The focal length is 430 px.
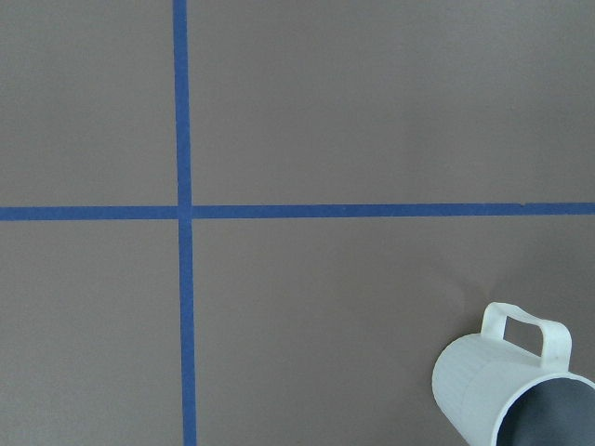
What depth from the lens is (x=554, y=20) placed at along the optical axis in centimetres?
34.2

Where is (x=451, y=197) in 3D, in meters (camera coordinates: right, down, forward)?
(0.121, -0.022, 0.342)

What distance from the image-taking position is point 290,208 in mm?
331

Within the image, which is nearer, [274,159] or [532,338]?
[274,159]

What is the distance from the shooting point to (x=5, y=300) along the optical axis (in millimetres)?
315

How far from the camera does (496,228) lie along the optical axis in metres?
0.347

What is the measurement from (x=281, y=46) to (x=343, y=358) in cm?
24.4

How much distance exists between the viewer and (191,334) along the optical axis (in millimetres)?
329

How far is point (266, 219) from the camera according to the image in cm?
33.0

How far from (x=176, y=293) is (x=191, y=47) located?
0.598 ft

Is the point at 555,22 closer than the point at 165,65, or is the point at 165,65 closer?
the point at 165,65

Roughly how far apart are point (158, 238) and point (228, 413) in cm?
14.6

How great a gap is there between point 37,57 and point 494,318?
1.277 ft

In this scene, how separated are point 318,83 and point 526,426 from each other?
0.303 meters

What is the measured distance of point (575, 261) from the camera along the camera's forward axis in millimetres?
355

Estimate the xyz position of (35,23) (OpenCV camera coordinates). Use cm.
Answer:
(-18.7, -14.4, 30.7)

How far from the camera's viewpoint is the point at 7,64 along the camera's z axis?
0.306 metres

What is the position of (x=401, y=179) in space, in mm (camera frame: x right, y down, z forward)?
(81, -36, 338)

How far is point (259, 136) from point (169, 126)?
6.6cm

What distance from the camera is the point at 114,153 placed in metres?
0.316

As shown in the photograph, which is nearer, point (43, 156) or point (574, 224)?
point (43, 156)
